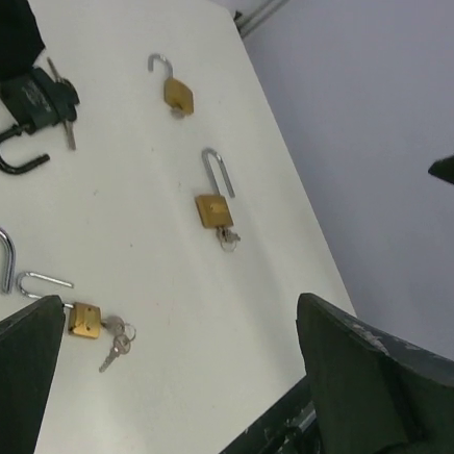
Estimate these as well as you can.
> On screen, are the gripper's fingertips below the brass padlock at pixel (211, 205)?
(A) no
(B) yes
B
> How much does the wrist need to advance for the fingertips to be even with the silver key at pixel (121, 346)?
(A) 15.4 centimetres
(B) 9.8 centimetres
B
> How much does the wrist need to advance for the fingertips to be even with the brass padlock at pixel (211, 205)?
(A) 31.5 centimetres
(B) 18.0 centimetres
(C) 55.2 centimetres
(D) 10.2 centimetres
A
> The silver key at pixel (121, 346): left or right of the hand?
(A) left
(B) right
A
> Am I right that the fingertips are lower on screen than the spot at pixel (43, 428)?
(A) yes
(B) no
B
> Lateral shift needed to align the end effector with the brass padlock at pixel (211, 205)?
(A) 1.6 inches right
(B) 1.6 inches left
A
